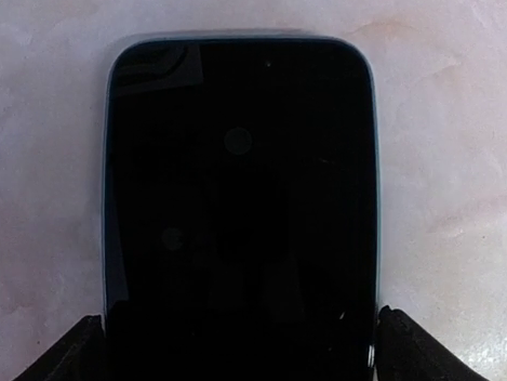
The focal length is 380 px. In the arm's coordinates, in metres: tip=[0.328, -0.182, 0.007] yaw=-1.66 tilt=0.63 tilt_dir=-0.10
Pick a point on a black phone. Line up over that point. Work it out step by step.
Black phone: at (239, 211)
Spot straight below the gripper: (242, 335)
Gap right in the picture ≈ 0.000 m
Gap up in the picture ≈ 0.034 m
Picture right, in the arm's axes = (cos(yaw), sin(yaw)) = (cos(-1.66), sin(-1.66)) = (-0.089, -0.996)
Picture up, in the arm's axes = (-sin(yaw), cos(yaw)) = (0.996, -0.089)
Move = gap right × picture right + gap up × picture up = 0.000 × (-0.089, -0.996) + 0.034 × (0.996, -0.089) = (0.034, -0.003) m
Goal = tip + move = (0.328, -0.182) + (0.034, -0.003) = (0.362, -0.185) m
Length of the move = √(0.034² + (-0.003)²) = 0.034 m
Lined up before moving (within 0.02 m)? 0.034 ≥ 0.02, so no
